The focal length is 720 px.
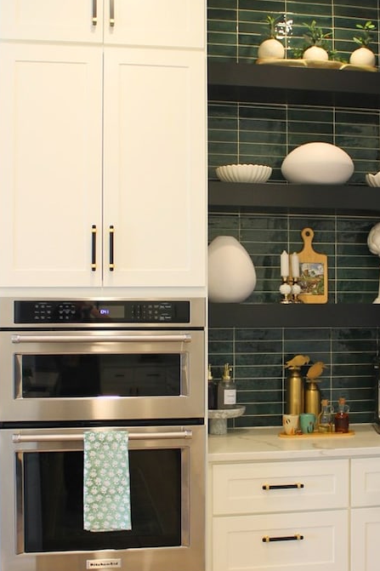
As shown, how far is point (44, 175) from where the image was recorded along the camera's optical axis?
248 centimetres

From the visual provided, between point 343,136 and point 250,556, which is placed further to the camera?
point 343,136

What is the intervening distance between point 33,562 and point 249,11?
7.91ft

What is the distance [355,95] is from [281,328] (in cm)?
102

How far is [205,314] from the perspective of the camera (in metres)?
2.54

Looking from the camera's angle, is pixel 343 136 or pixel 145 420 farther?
pixel 343 136

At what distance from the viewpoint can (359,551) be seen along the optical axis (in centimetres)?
266

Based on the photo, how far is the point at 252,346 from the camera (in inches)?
123

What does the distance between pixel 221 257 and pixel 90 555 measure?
1.21m

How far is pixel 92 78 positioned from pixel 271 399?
1.52 m

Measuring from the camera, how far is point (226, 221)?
3102 millimetres

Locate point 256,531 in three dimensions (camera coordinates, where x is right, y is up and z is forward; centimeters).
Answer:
(24, -90, 261)

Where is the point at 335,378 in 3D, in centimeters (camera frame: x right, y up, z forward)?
(64, -41, 316)

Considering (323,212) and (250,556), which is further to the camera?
(323,212)

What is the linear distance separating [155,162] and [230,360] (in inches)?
38.6

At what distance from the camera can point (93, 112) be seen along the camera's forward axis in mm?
2501

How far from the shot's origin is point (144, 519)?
2.49 meters

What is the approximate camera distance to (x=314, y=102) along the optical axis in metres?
3.14

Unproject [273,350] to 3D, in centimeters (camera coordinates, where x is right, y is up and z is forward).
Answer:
(36, -28, 312)

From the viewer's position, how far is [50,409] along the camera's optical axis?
244 centimetres

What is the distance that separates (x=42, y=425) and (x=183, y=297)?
0.65 m
